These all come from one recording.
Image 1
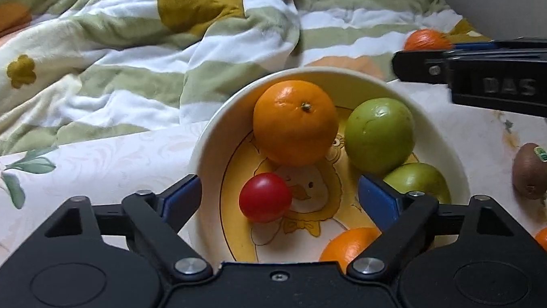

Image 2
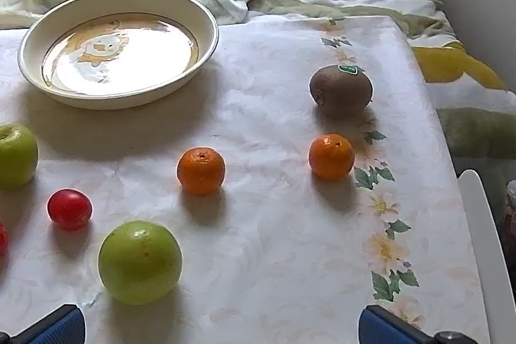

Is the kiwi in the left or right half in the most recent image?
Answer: right
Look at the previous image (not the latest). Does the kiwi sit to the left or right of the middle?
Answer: right
